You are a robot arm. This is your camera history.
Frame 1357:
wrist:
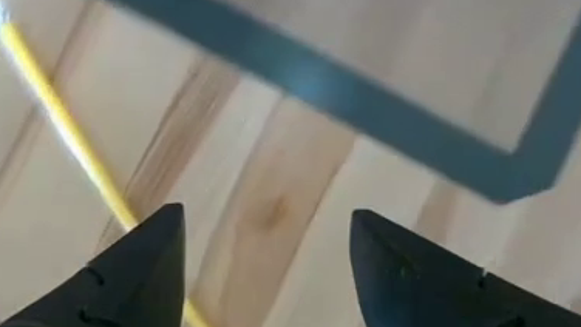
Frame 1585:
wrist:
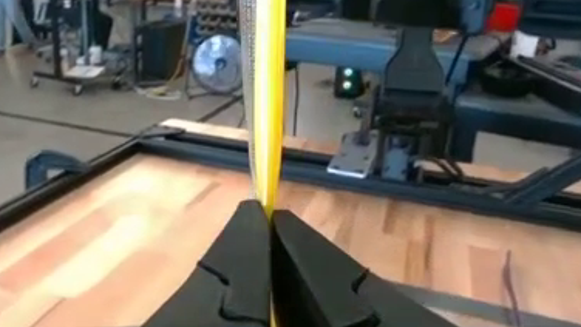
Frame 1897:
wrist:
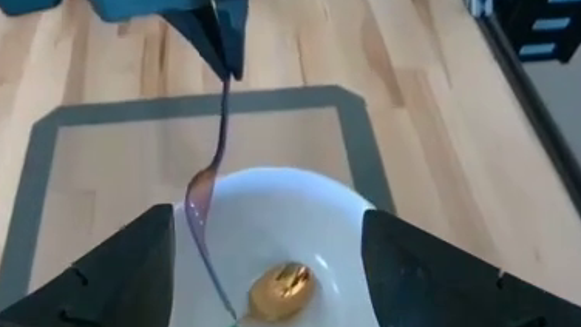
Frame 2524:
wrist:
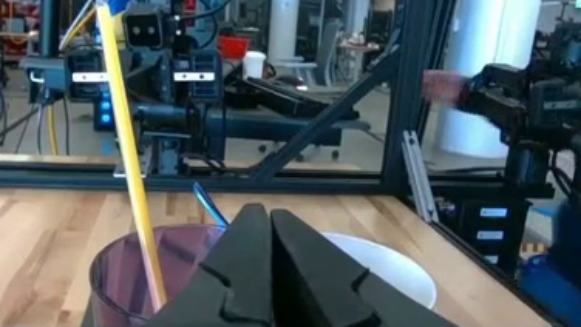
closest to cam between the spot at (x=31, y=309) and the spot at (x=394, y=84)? the spot at (x=31, y=309)
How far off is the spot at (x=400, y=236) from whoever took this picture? 19.7 inches
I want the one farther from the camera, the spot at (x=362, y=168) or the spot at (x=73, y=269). the spot at (x=362, y=168)
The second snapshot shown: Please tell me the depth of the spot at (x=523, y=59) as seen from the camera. 42.1 inches
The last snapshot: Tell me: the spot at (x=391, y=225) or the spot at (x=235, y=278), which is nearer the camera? the spot at (x=235, y=278)
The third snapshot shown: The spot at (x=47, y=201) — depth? 14.9 inches
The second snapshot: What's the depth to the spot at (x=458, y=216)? 24.1 inches
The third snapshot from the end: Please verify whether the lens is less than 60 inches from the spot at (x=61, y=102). no
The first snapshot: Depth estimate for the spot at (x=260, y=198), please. 9.4 inches
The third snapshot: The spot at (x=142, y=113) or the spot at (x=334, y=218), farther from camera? the spot at (x=142, y=113)
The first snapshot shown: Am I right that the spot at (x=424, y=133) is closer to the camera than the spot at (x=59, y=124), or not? no
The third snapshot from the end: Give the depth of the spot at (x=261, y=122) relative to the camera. 4.1 inches
